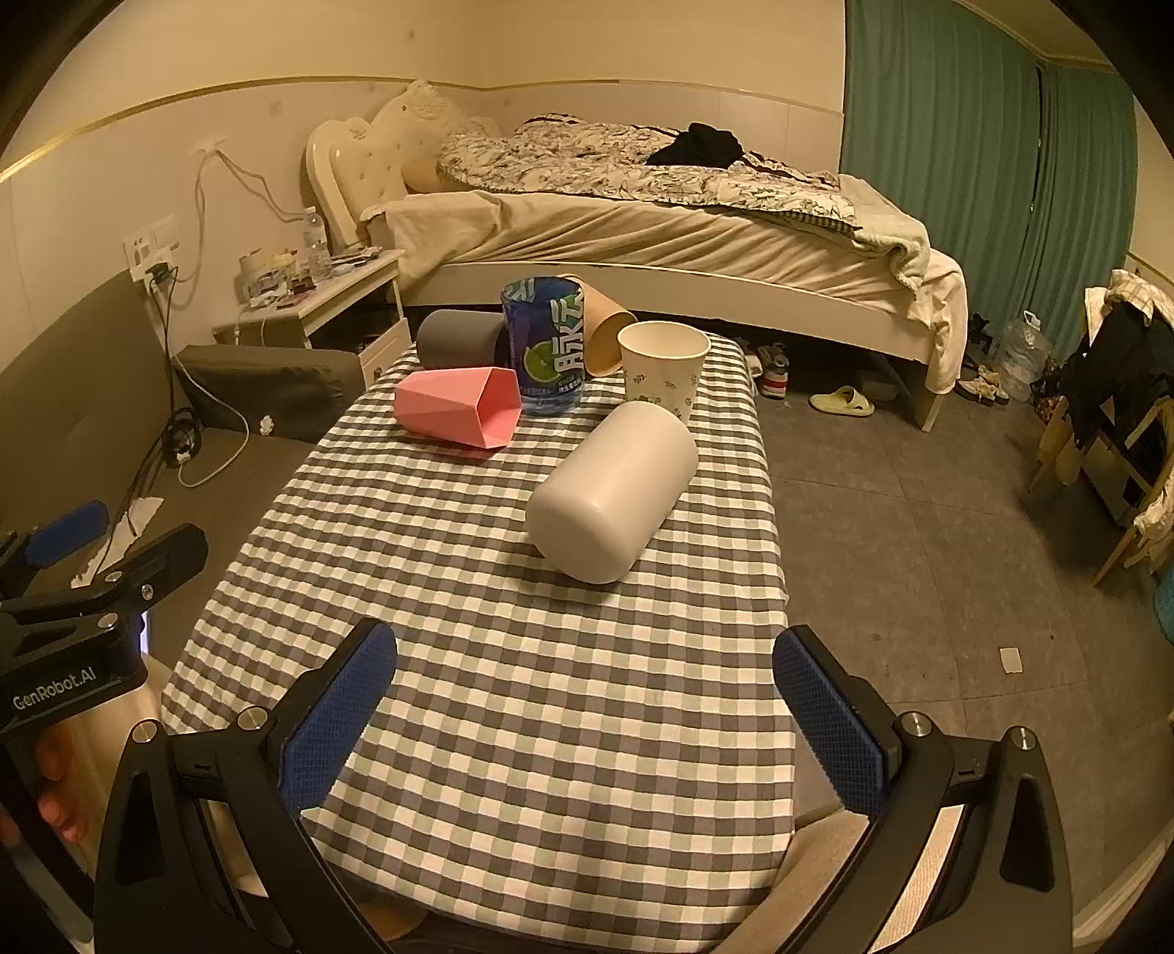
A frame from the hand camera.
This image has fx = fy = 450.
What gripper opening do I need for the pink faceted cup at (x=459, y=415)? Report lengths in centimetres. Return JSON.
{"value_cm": 5.8}

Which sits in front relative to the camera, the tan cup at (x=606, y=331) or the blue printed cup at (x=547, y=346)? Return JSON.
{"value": "blue printed cup"}

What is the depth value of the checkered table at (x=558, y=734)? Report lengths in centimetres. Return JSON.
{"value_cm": 20.5}

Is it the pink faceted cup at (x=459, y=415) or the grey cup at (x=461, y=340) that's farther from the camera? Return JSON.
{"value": "grey cup"}

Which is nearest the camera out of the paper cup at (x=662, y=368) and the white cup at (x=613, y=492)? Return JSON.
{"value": "white cup"}

